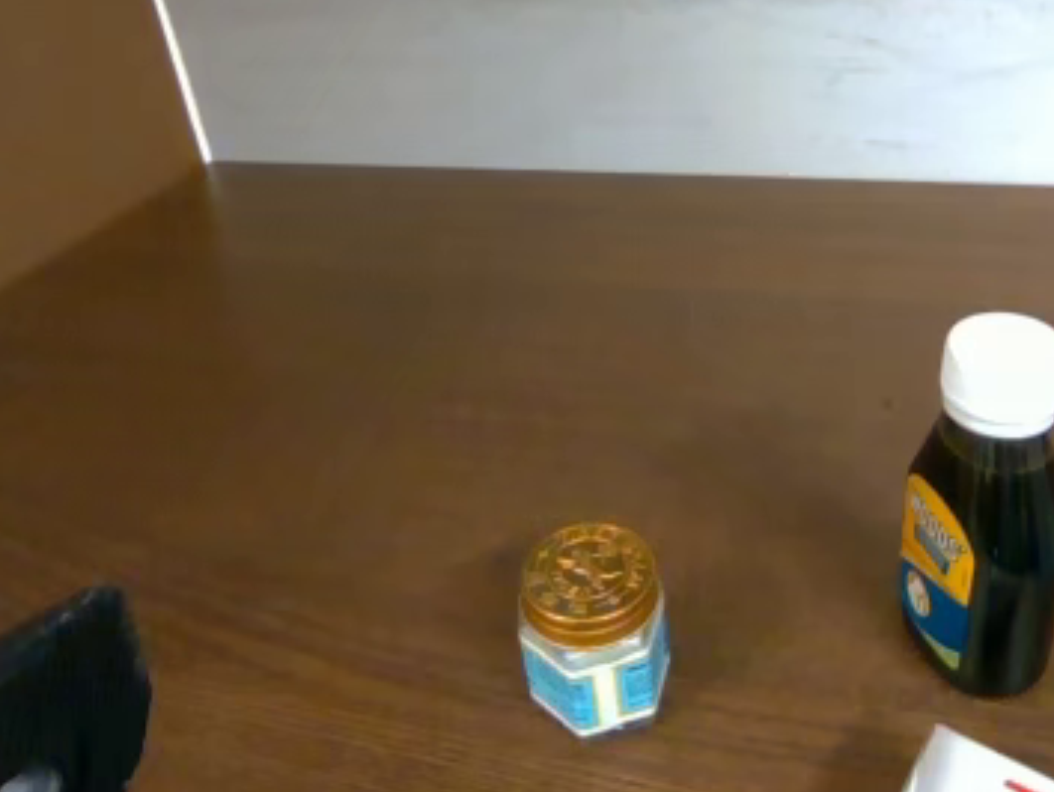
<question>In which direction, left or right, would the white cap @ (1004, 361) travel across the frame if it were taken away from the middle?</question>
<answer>right</answer>
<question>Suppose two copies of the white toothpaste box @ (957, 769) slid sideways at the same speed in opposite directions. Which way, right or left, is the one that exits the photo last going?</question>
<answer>left</answer>
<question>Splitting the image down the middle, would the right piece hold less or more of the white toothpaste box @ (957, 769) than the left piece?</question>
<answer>more</answer>
